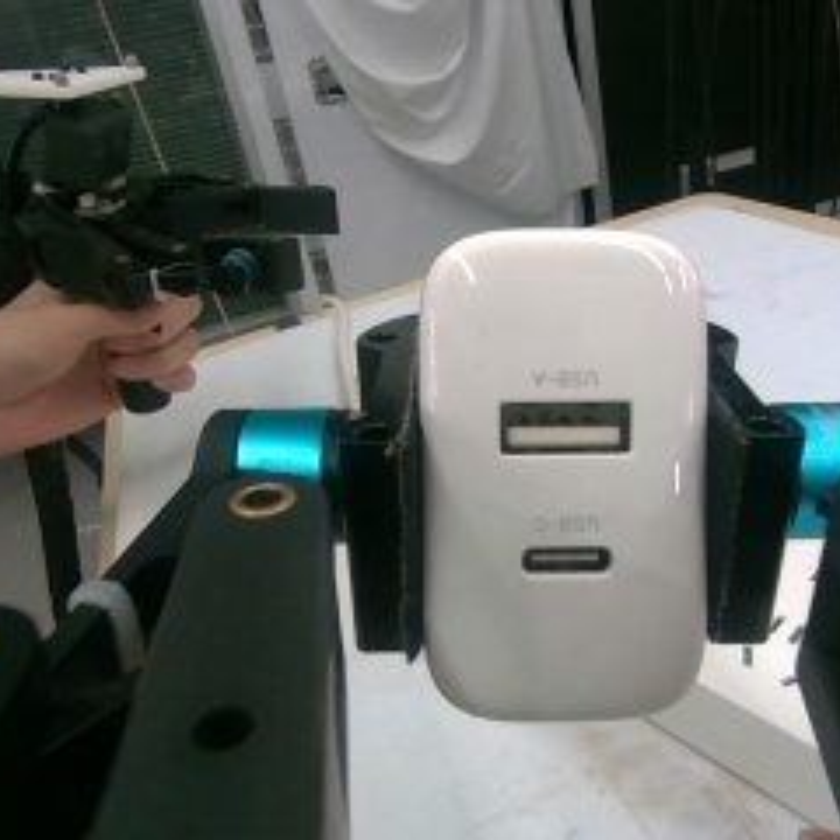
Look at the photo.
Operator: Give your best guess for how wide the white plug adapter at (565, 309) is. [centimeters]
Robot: 3.2 cm.
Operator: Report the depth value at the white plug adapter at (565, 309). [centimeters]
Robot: 8.5 cm.
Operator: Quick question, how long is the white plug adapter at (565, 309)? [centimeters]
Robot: 5.8 cm.
